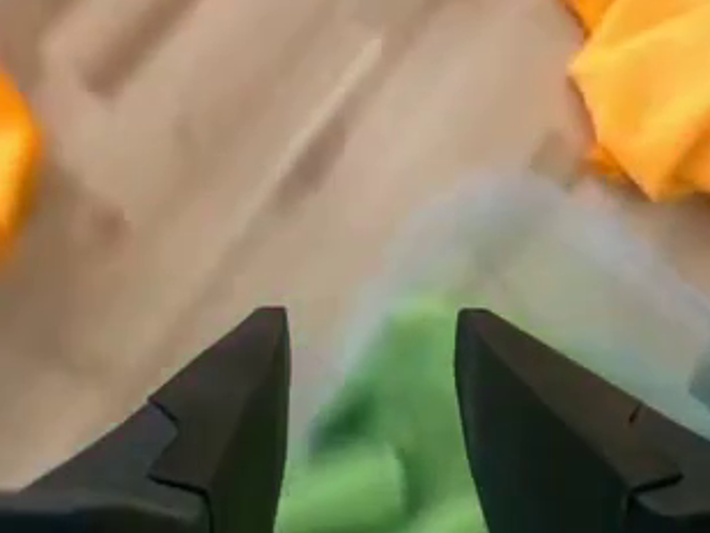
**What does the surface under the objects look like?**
It is a light brown surface with a wood-grain look and darker streaks.

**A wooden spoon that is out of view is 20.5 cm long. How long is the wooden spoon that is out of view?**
The wooden spoon is 20.5 cm long.

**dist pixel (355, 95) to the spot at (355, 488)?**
around 7.4 in

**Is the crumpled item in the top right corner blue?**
No, the crumpled item in the top right corner is orange.

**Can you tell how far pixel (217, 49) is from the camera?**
around 14.2 in

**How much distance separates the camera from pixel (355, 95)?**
around 14.7 in

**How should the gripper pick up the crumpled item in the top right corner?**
Lower the open jaws over a raised fold, pinch it firmly, and lift slowly so it doesn't slip out.

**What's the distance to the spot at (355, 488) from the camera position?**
around 13.1 in

